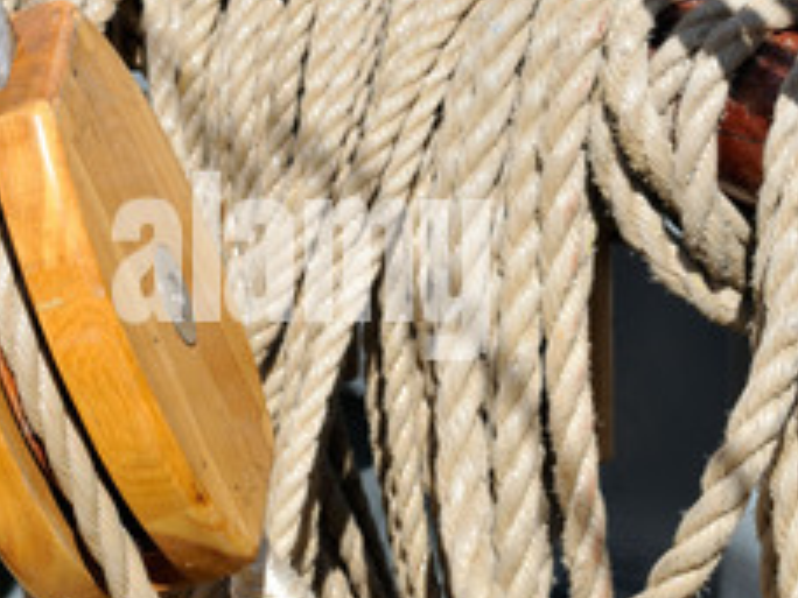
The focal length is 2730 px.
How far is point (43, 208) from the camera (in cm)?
83.6
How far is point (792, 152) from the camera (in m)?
0.993
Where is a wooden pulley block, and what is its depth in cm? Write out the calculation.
Position in the image: (85, 312)
Opposite edges: (15, 19), (176, 585)
Span in pixels = √((176 − 15)² + (585 − 19)²) = 588 px
Real span ≈ 18.6 cm
Distance from the camera = focal length × real span / span in pixels = 2730 × 18.6 / 588 = 86.4 cm
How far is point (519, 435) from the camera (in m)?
1.044
